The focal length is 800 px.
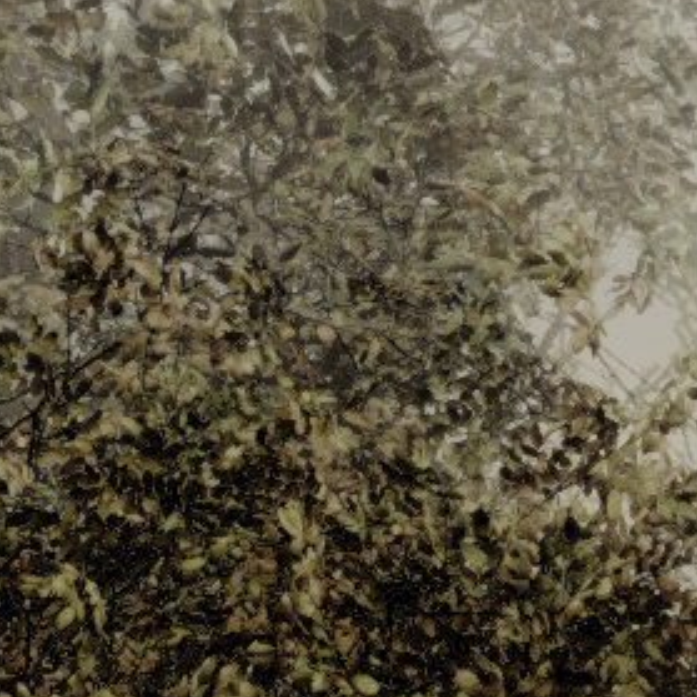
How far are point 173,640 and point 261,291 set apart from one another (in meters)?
1.05

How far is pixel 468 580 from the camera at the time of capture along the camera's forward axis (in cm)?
323

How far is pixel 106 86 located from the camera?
3.80 metres

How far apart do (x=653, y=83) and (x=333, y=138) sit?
2.24 meters

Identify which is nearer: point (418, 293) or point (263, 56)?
point (418, 293)

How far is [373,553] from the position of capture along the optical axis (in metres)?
2.73

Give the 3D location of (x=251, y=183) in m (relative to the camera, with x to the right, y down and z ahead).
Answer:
(-0.59, -1.04, 4.82)

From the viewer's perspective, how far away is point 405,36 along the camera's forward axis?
4.41m

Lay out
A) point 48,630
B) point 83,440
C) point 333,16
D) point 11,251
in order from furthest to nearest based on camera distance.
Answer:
1. point 11,251
2. point 333,16
3. point 48,630
4. point 83,440

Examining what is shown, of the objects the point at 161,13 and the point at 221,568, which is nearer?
the point at 221,568

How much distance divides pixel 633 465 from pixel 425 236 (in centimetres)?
158

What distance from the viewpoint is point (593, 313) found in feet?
6.00

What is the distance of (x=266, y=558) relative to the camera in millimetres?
2615

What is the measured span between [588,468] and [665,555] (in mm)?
332

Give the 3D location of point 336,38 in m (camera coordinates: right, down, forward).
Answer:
(-0.06, -1.54, 3.74)

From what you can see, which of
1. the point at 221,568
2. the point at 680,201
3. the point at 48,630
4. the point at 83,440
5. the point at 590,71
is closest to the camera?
the point at 83,440

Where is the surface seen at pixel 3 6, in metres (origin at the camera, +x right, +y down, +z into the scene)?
(-1.72, -1.73, 3.85)

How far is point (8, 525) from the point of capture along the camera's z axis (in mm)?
2535

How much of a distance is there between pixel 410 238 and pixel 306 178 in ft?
3.25

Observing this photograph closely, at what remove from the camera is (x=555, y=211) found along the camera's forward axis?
549 centimetres

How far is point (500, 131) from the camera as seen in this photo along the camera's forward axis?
16.1 feet

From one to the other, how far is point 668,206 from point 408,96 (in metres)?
2.20

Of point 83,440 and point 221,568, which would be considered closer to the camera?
point 83,440
